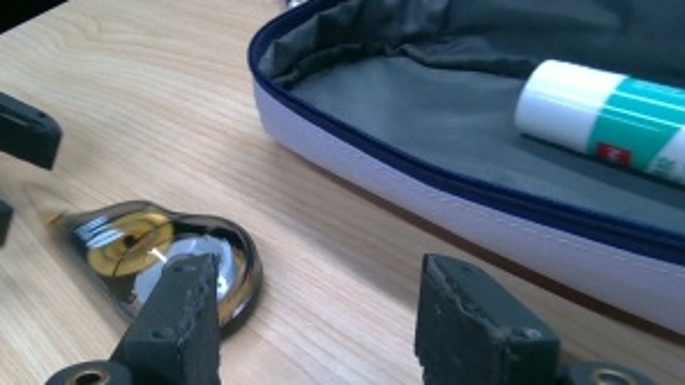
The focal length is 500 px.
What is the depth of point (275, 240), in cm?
18.2
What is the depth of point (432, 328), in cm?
9.3
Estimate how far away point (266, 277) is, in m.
0.171
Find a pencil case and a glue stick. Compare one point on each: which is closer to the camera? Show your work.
Pencil case: pixel (393, 68), depth ≈ 22.6 cm
Glue stick: pixel (681, 134), depth ≈ 14.2 cm
Compare the depths: 14.2 < 22.6
Closer to the camera: glue stick
